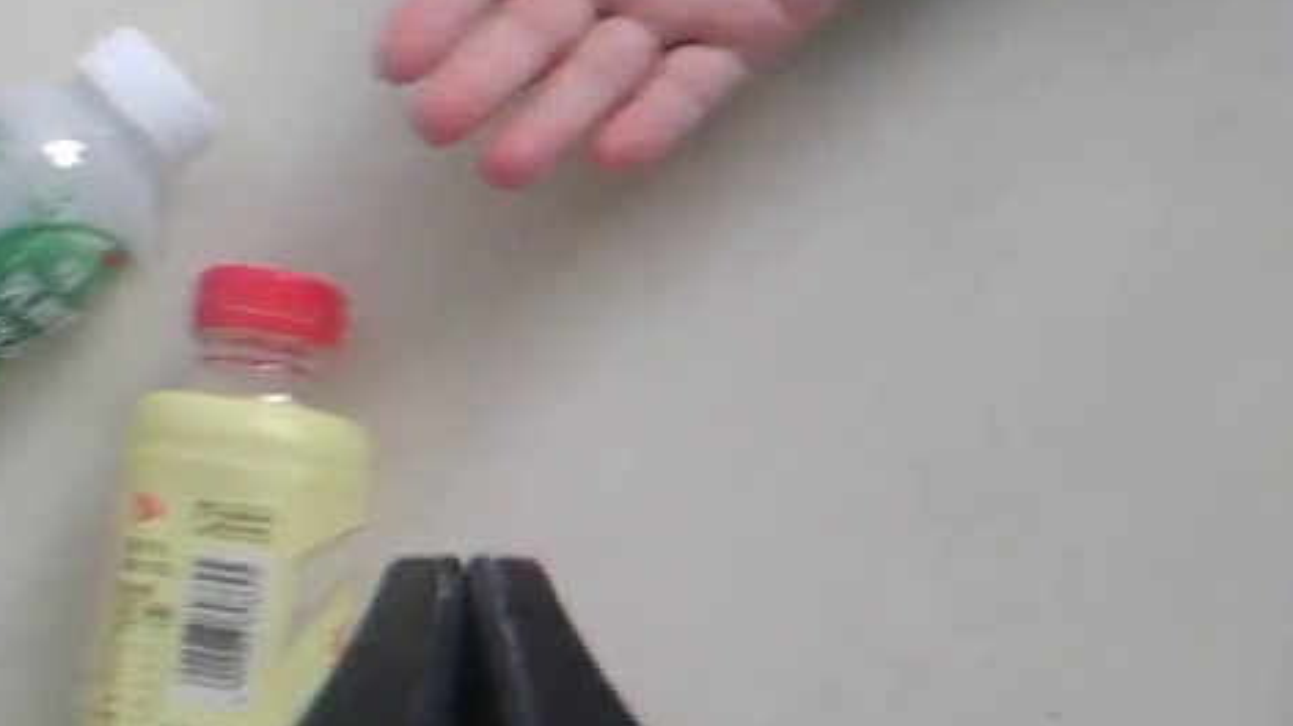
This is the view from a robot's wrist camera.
Longest side of the white cap at (149,97) — how long?
A. 2.3 centimeters
B. 1.3 centimeters
C. 3.8 centimeters
D. 6.4 centimeters
C. 3.8 centimeters
How wide does the hand have to open to take the white cap at (149,97)?
A. 4.0 centimeters
B. 2.1 centimeters
B. 2.1 centimeters
In the actual world, the white cap at (149,97) is how far from the red cap at (270,309)?
A. 6.7 centimeters
B. 25.2 centimeters
C. 13.0 centimeters
D. 48.9 centimeters
A. 6.7 centimeters
